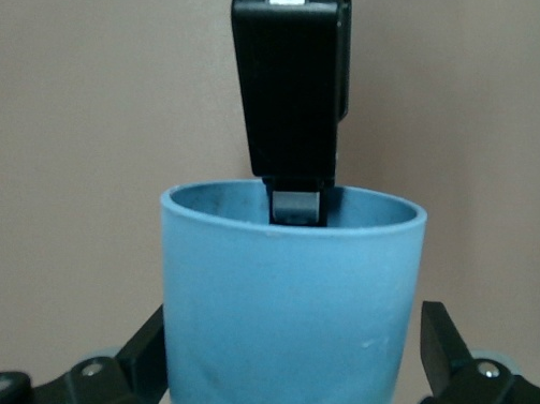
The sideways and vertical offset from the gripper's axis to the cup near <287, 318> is 0.001 metres to the left and 0.028 metres up.
